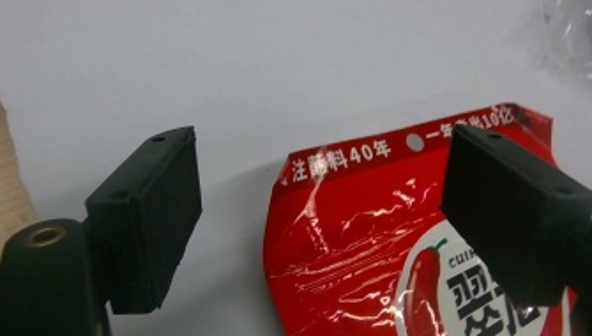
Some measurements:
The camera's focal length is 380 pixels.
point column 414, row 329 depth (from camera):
13 centimetres
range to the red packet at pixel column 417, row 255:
14 centimetres
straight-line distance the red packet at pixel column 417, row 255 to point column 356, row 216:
3 centimetres
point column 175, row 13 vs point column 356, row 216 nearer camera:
point column 356, row 216
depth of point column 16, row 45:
15 centimetres
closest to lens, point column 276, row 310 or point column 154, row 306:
point column 154, row 306
